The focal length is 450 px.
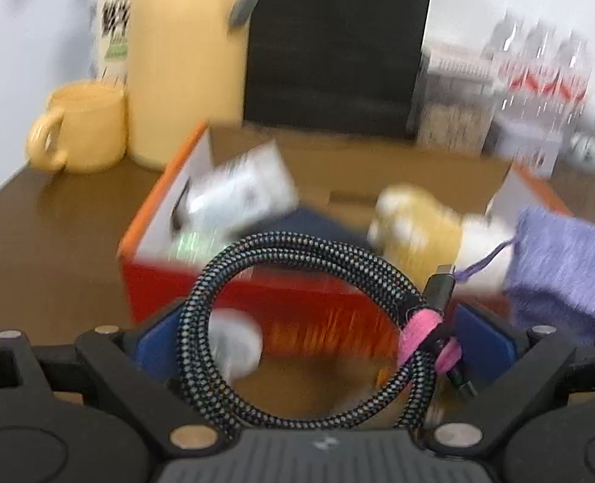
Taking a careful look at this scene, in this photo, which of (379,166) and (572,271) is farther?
(379,166)

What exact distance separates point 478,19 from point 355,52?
9.46 inches

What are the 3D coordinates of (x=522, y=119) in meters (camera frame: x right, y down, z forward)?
(0.350, -0.185, 0.622)

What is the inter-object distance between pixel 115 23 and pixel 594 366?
56.7 centimetres

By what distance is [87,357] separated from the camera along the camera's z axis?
8.5cm

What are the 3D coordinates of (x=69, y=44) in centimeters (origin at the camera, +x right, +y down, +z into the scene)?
(-40.1, -32.6, 65.4)

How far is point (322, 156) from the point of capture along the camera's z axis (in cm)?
43.7

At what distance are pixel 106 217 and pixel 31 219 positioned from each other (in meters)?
0.08

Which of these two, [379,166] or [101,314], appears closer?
[101,314]

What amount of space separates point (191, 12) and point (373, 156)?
9.20 inches

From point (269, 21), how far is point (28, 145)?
336 mm

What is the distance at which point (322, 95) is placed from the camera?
579 millimetres

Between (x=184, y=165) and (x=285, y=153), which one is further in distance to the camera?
(x=285, y=153)

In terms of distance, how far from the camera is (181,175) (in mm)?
346

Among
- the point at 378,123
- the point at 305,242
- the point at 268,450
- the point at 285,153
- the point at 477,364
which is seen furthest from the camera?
the point at 378,123

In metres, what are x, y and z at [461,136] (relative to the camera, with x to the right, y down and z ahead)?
(0.225, -0.142, 0.581)

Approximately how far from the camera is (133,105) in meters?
0.46

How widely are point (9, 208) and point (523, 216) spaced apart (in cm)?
43.4

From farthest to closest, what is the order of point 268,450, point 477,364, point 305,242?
point 305,242
point 477,364
point 268,450

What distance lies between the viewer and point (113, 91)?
18.61 inches

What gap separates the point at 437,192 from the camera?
455mm

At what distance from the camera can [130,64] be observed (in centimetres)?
44.2

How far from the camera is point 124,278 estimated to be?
0.24 metres
